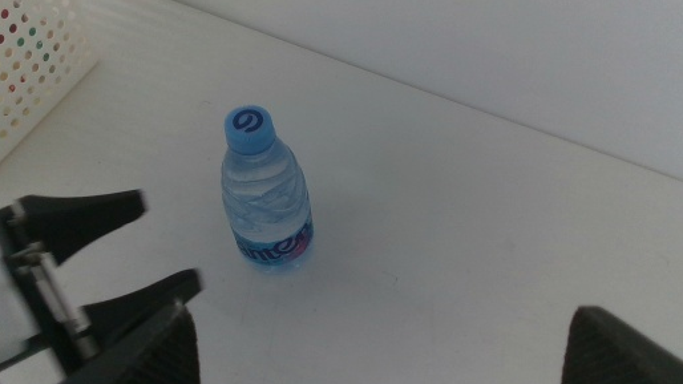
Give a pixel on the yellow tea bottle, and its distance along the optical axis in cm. Can't see any yellow tea bottle.
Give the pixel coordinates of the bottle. (266, 198)
